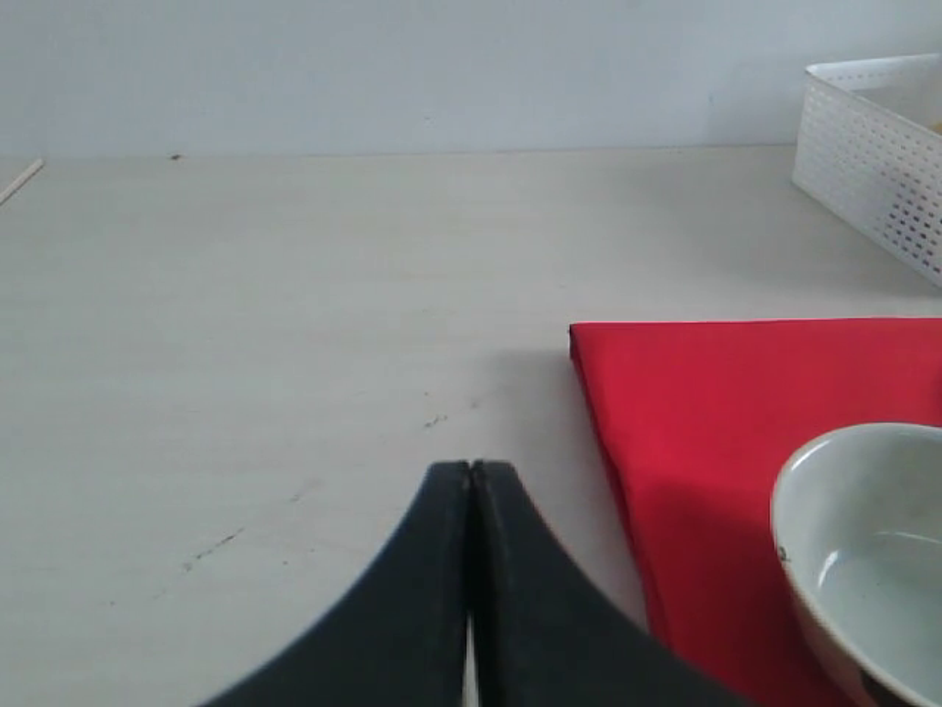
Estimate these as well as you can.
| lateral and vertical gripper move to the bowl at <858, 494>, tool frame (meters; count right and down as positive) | [0.149, 0.090] |
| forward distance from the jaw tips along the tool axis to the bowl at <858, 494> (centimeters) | 14.1 |
